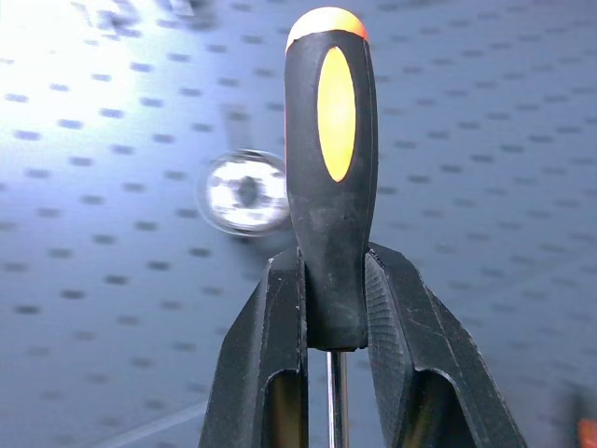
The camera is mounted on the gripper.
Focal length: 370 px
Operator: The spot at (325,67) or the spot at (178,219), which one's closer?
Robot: The spot at (325,67).
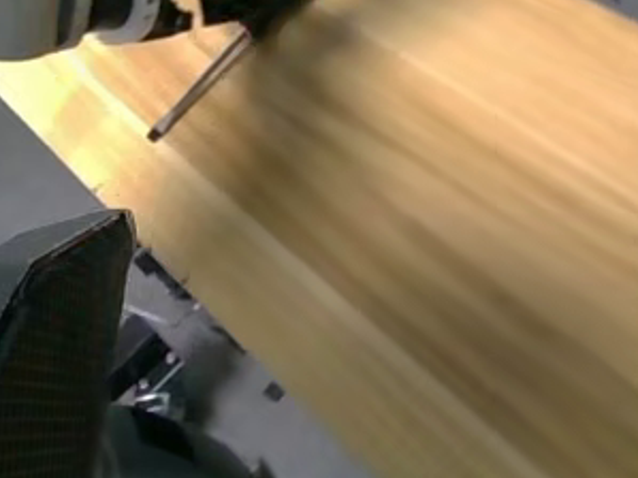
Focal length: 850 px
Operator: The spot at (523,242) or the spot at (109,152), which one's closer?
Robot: The spot at (523,242).
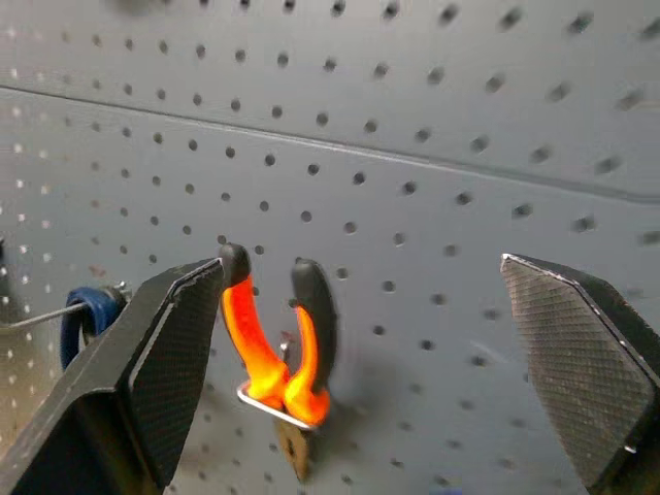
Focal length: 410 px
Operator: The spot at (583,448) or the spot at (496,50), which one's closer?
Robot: The spot at (583,448).
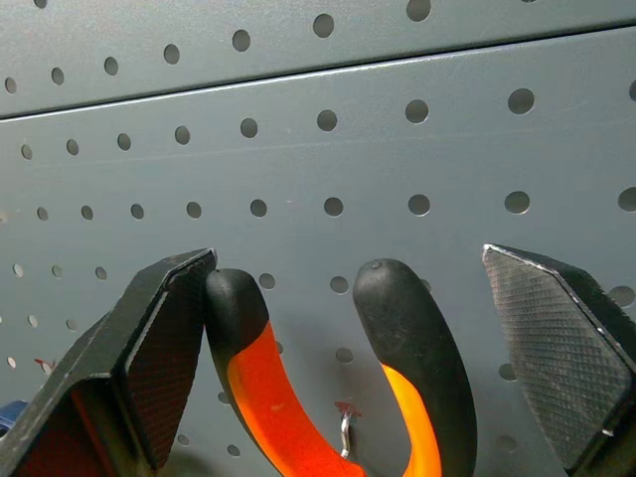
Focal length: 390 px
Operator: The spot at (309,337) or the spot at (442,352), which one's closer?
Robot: The spot at (442,352).
